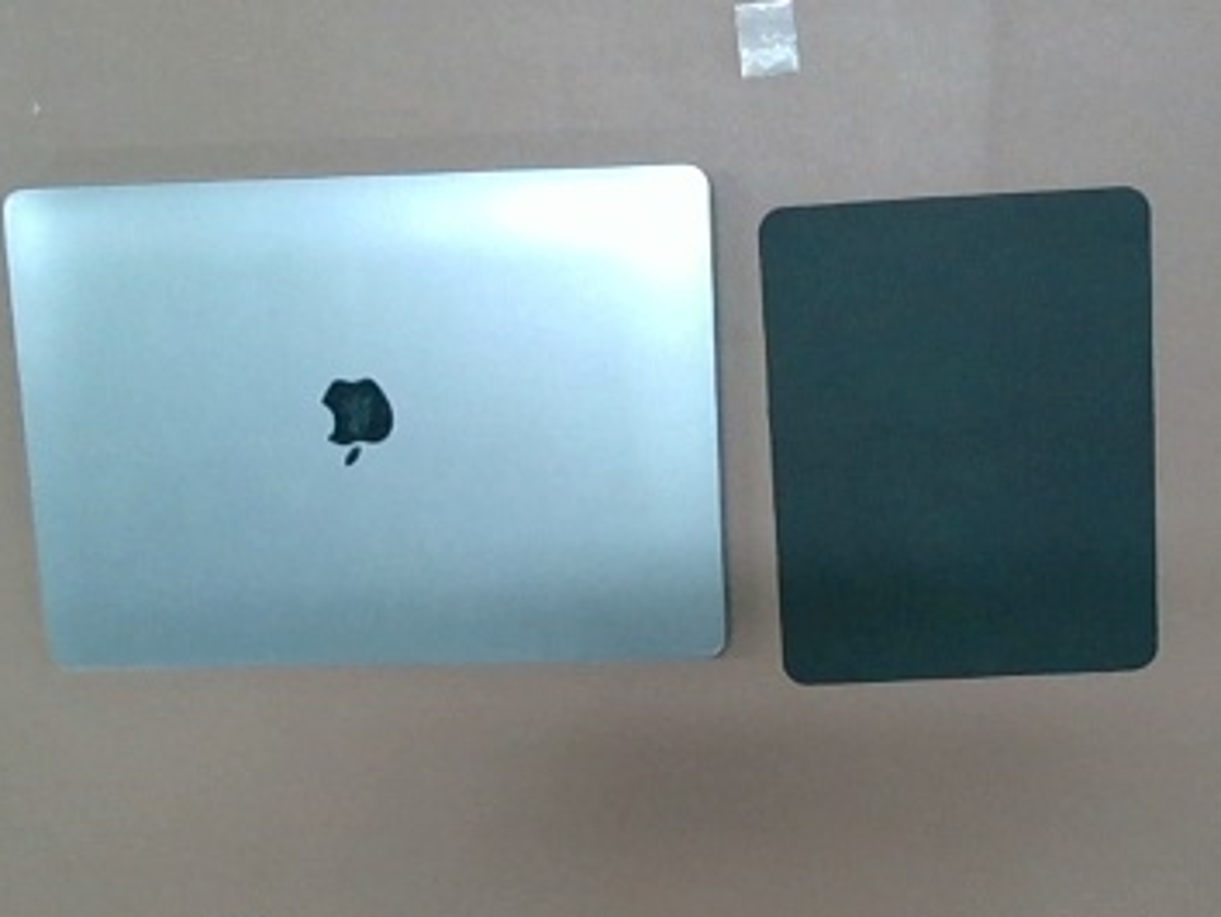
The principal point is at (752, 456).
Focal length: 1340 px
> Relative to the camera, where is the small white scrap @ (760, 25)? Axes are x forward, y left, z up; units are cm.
(55.1, -0.3, 17.8)
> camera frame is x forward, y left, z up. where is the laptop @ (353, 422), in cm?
(57.3, 17.1, 1.5)
